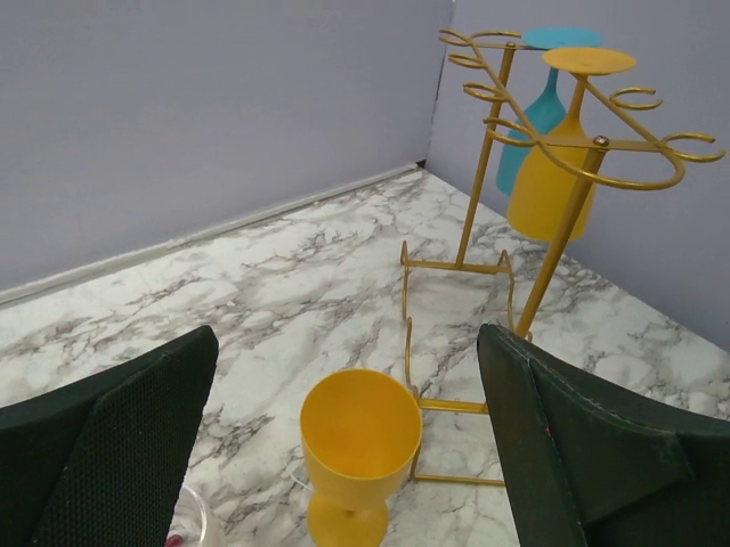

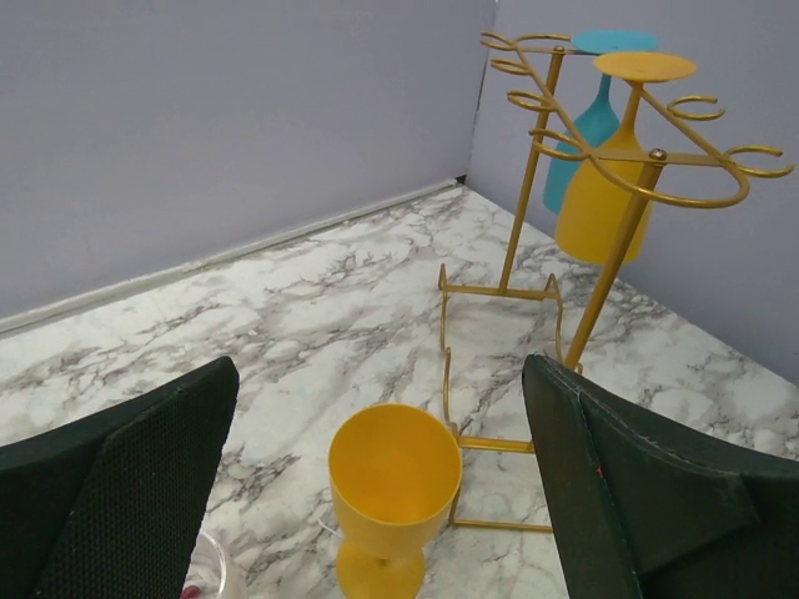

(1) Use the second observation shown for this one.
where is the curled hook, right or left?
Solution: Right
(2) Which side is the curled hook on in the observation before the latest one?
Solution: Right
